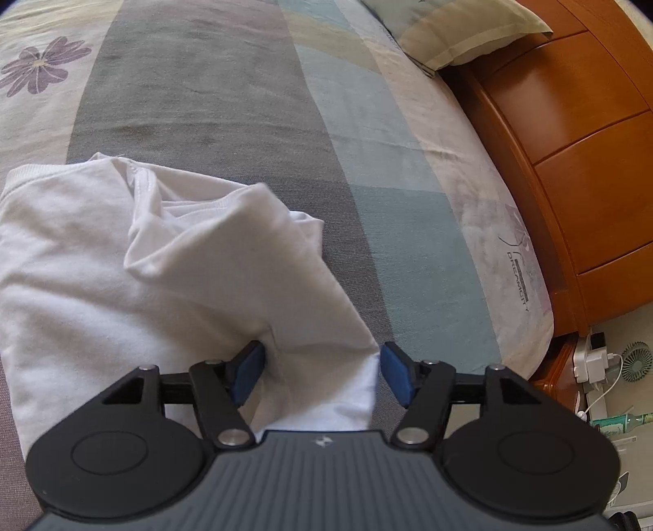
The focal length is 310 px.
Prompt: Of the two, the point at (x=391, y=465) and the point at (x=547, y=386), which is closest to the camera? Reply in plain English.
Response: Between the point at (x=547, y=386) and the point at (x=391, y=465), the nearer to the camera turns out to be the point at (x=391, y=465).

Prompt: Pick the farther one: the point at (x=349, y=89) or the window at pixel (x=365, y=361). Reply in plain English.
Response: I don't see the window anywhere in the frame.

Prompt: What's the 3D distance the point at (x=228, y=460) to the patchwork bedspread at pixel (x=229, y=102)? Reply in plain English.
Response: The segment joining the point at (x=228, y=460) and the patchwork bedspread at pixel (x=229, y=102) has a length of 27.1 cm.

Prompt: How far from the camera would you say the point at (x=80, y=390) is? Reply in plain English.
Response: The distance from the camera to the point at (x=80, y=390) is 9.9 cm.

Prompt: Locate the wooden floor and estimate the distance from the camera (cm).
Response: I don't see any wooden floor in this image.

